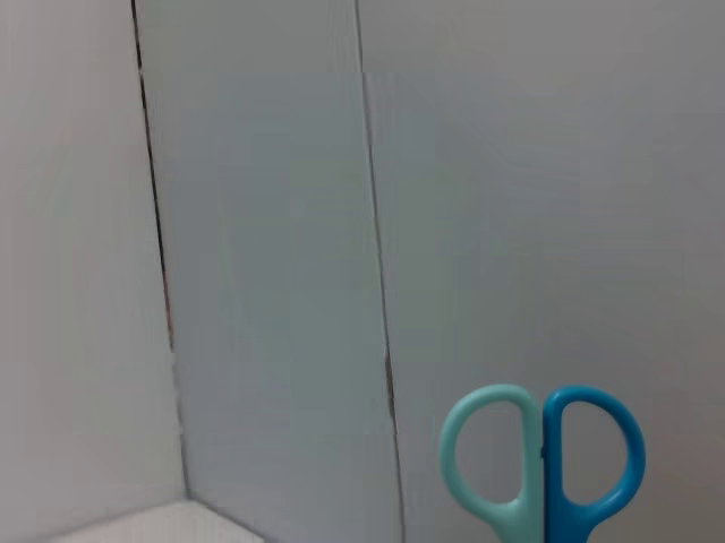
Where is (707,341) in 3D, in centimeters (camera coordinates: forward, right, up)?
(34.5, 16.8, -3.4)

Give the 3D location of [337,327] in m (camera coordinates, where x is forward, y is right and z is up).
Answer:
(0.575, -0.028, -0.046)

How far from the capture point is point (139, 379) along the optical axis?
81.3 centimetres

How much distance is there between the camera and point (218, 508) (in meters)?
0.789

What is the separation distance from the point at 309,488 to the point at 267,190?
27.8 cm

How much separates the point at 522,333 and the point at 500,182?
0.312 ft

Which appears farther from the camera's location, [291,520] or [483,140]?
[291,520]

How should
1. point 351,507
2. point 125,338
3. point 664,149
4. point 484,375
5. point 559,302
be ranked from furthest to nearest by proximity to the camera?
1. point 125,338
2. point 351,507
3. point 484,375
4. point 559,302
5. point 664,149

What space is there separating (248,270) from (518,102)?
0.353 meters

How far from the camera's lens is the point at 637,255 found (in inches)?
14.46

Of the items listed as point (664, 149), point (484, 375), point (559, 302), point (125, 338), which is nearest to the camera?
point (664, 149)

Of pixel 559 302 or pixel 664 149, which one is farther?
pixel 559 302

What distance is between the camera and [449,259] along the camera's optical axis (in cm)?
46.8

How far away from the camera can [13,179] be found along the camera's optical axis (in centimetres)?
72.7

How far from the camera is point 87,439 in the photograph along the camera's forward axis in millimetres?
780

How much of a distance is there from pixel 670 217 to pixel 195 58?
20.50 inches

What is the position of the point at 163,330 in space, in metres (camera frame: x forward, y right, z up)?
(0.829, -0.249, -0.070)

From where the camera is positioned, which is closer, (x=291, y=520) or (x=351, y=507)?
(x=351, y=507)

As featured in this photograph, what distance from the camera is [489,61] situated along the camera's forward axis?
0.422m

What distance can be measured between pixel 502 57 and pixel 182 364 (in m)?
0.558

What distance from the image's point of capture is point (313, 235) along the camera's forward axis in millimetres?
585

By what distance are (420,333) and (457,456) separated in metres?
0.090

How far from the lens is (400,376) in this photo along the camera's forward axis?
1.710 ft
